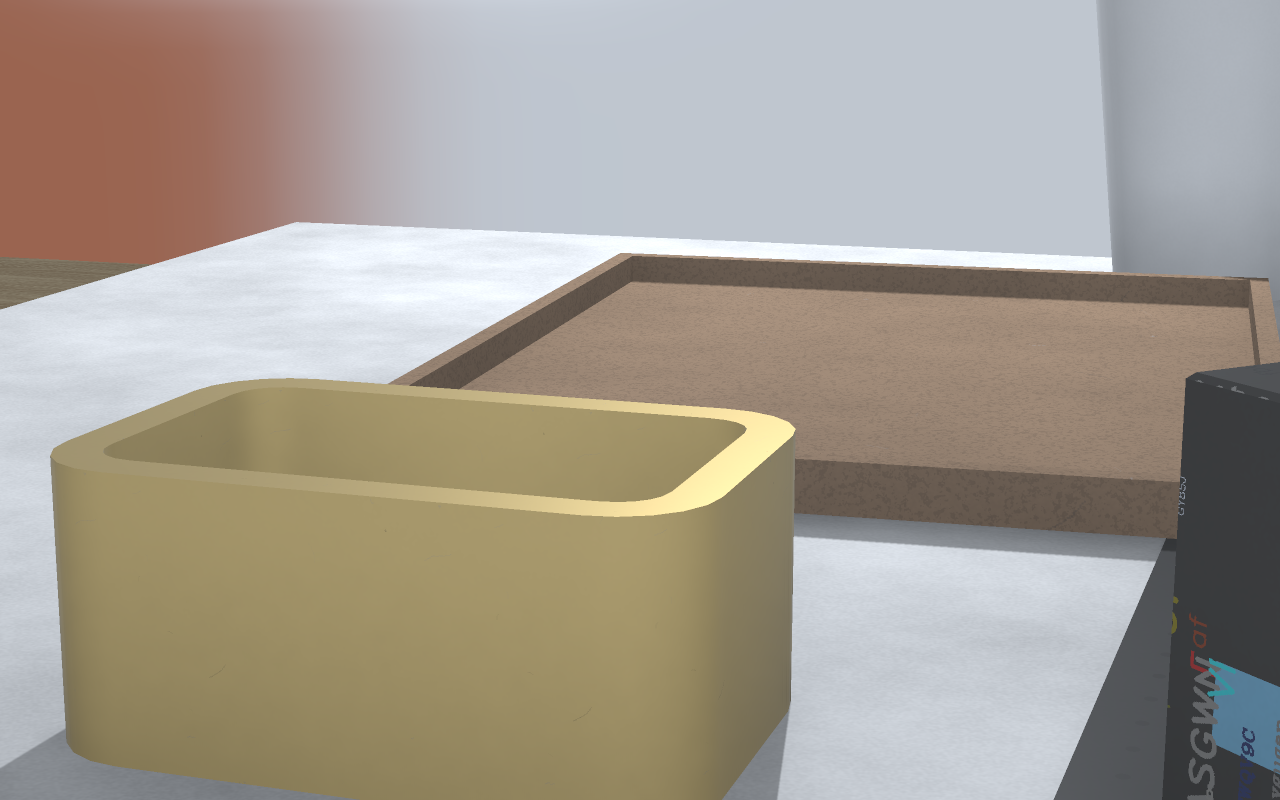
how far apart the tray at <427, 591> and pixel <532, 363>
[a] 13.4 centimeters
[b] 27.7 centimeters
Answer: b
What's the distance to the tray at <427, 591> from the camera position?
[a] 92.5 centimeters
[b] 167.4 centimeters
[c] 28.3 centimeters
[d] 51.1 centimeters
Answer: c
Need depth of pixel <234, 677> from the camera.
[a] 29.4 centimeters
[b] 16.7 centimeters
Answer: a
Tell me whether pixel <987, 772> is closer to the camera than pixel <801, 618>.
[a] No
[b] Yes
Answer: b
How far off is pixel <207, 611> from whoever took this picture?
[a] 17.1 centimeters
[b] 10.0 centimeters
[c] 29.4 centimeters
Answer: c
